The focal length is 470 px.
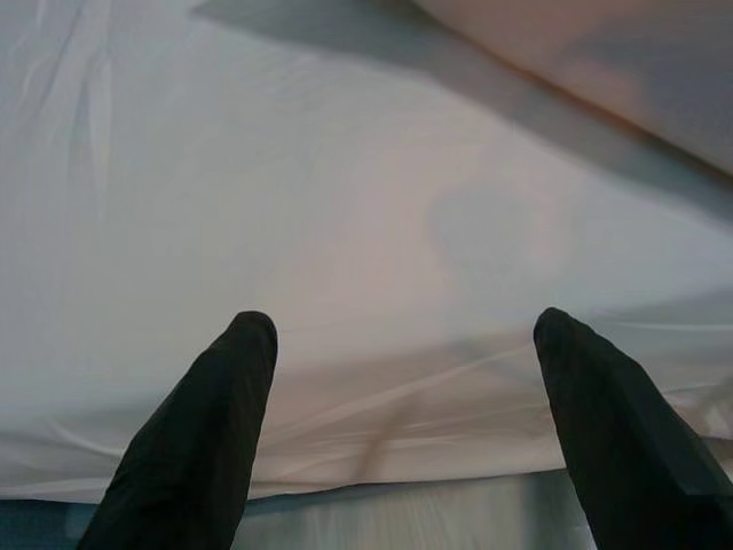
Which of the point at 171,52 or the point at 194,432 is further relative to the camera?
the point at 171,52

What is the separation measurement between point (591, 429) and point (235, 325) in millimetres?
69

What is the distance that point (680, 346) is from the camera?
0.18 meters

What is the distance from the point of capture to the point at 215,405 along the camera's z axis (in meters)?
0.07

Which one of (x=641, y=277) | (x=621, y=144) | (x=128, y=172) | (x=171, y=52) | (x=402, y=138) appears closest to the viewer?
(x=641, y=277)

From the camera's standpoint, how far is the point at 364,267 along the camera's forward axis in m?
0.20

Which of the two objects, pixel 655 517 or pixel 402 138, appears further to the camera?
pixel 402 138

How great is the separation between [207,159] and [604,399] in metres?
0.23

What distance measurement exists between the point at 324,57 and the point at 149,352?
189 mm

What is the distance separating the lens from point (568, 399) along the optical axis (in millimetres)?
88

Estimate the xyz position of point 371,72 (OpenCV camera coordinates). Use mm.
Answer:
(3, -113, 259)

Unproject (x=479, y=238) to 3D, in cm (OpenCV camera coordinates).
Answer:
(4.6, -1.6, 19.4)

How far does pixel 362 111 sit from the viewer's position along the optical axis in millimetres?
245

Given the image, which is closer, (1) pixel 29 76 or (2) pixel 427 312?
(2) pixel 427 312

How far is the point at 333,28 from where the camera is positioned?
11.39 inches

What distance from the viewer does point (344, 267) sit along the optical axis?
202 mm

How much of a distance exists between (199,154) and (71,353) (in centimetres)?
11.9

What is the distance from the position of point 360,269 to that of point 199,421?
5.33 inches

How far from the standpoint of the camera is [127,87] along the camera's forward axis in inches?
12.28

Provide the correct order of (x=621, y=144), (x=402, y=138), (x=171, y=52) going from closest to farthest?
(x=621, y=144)
(x=402, y=138)
(x=171, y=52)

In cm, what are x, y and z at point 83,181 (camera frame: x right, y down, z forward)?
(-16.2, -5.6, 27.2)

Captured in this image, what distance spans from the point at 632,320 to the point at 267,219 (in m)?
0.16

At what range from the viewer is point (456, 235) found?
0.20 metres
